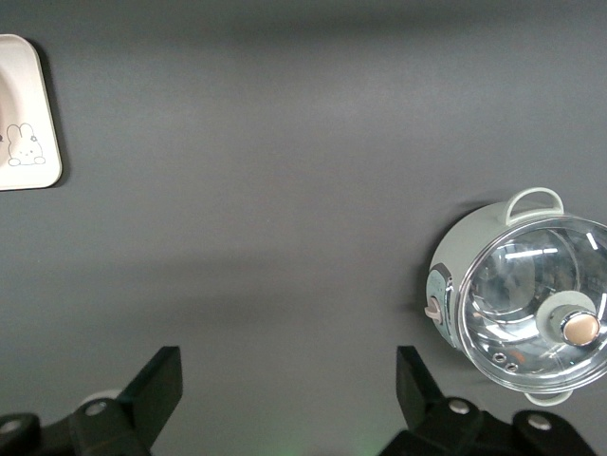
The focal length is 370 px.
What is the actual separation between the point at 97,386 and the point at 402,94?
717 mm

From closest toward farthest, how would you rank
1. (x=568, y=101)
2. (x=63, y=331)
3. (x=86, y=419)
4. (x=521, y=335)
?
(x=86, y=419), (x=521, y=335), (x=568, y=101), (x=63, y=331)

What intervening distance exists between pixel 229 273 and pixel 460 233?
36.4 centimetres

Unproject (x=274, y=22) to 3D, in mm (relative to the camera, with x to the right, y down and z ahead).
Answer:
(-45, -299, 527)

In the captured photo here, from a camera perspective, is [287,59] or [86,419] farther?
[287,59]

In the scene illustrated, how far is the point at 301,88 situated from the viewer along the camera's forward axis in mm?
545

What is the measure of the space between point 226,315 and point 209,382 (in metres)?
0.133

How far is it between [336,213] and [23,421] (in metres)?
0.504

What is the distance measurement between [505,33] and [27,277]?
0.847 meters

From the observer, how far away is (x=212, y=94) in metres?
0.549

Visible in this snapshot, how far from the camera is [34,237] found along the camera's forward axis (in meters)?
0.600

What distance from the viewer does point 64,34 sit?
21.13 inches

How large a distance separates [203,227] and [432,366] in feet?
1.497

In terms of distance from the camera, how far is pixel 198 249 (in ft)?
1.965

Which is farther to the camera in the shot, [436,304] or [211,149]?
[211,149]

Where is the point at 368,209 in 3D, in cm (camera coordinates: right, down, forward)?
(9.9, -3.1, 58.0)

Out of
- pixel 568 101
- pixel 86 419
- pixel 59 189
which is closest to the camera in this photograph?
pixel 86 419

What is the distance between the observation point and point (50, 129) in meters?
0.561

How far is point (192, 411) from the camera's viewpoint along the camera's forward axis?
661 mm

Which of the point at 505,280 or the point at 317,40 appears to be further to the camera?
the point at 505,280

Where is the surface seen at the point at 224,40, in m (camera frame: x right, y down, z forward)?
(-0.119, -0.276, 0.534)

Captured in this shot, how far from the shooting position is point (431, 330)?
24.40 inches

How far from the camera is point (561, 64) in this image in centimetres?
53.0
